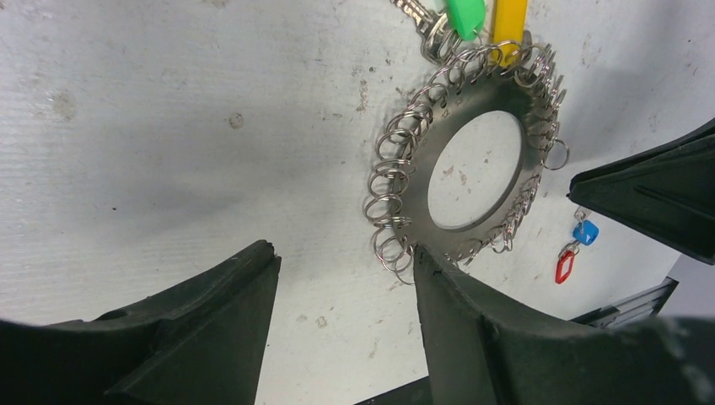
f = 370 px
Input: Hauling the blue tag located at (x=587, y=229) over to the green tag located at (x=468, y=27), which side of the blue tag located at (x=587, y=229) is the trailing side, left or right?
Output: right
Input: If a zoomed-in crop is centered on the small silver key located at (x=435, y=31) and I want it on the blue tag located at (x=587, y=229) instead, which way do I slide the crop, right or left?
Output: right
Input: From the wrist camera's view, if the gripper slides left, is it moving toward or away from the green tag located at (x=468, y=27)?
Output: away from
